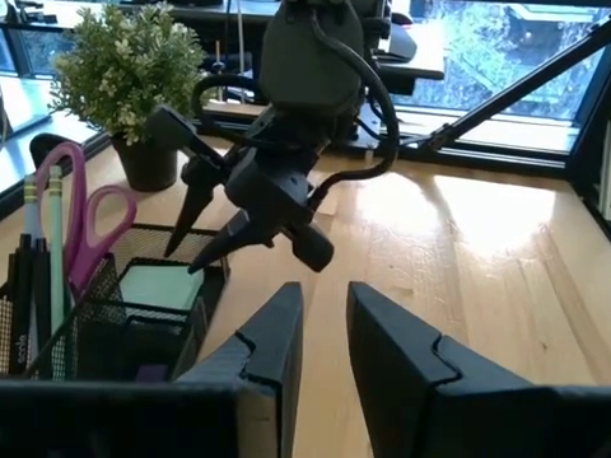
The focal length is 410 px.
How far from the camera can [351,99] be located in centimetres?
24.4

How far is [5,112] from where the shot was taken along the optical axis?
8.465 feet

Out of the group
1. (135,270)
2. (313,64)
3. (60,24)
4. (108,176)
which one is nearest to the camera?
(313,64)

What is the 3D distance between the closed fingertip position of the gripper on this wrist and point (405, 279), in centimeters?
33.3

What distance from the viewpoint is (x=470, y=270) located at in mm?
446

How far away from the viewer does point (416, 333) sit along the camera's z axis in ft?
0.251

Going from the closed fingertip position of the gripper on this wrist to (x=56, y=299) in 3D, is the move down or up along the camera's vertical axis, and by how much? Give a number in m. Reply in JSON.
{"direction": "down", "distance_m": 0.025}

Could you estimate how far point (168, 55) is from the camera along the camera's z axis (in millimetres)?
443

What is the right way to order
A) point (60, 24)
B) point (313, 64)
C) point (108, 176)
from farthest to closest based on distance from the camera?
point (60, 24) → point (108, 176) → point (313, 64)

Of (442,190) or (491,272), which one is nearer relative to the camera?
(491,272)

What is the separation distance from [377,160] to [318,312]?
33.6 centimetres

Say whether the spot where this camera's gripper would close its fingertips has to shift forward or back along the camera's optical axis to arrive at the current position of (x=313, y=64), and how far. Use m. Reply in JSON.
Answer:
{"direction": "forward", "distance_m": 0.128}

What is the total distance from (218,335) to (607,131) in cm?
56.6

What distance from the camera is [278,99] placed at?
0.243 m

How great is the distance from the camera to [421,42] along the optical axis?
3.441 feet

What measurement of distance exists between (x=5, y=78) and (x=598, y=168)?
167.77 inches

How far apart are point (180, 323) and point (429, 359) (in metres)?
0.280

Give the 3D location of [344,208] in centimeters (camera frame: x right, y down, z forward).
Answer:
(4.9, -2.7, 53.3)

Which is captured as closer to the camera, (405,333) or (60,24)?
(405,333)

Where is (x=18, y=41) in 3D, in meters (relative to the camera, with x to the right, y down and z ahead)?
(-2.283, -1.493, 3.132)

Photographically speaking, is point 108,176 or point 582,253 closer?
point 582,253

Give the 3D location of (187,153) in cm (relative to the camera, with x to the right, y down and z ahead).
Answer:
(-8.9, -5.7, 30.6)

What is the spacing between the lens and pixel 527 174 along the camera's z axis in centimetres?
64.4

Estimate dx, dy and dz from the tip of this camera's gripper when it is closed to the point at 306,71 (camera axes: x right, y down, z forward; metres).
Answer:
(-0.004, -0.111, 0.129)

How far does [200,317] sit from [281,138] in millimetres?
157

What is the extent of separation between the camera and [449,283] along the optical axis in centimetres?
42.8

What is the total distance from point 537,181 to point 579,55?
0.574 ft
